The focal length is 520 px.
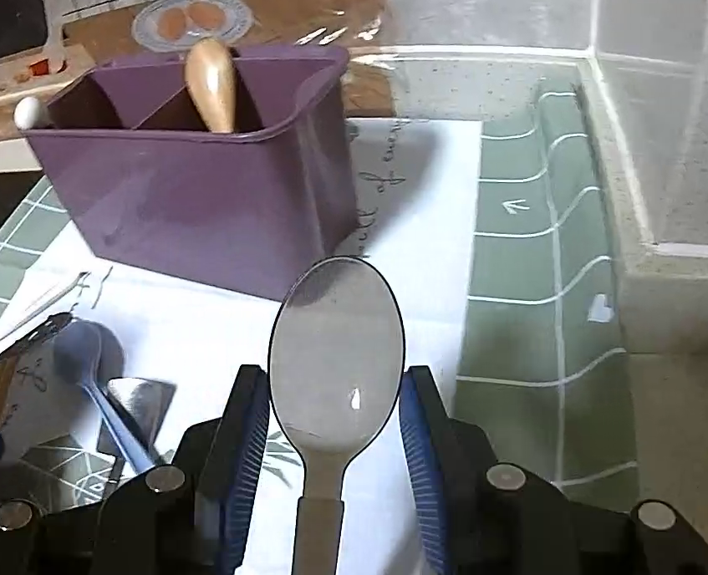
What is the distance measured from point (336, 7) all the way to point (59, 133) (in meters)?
0.216

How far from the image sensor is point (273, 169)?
208mm

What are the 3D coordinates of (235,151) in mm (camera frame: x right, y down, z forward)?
(-49, -55, 202)

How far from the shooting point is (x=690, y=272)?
18.4 centimetres

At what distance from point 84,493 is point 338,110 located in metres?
0.227

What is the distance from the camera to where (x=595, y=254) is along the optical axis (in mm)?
223

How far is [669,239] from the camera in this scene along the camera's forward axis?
0.616 feet

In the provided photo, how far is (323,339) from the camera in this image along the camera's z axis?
5.41 inches

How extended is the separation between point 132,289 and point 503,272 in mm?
219

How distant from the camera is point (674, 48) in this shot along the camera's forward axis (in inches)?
6.14

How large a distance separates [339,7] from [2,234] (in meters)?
0.327

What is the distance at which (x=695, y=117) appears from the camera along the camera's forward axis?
0.146 metres

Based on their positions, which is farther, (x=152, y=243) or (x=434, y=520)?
(x=152, y=243)

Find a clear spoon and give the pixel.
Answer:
[333, 394]

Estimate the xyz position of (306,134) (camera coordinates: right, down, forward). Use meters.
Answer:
(-0.020, -0.066, 0.213)

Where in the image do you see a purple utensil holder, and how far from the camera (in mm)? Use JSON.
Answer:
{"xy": [203, 176], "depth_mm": 220}

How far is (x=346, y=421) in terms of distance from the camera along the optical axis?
12.5 cm

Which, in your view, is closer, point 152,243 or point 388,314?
point 388,314

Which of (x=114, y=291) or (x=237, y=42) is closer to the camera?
(x=114, y=291)

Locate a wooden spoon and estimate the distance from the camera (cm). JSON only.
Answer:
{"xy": [211, 84], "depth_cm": 25.3}
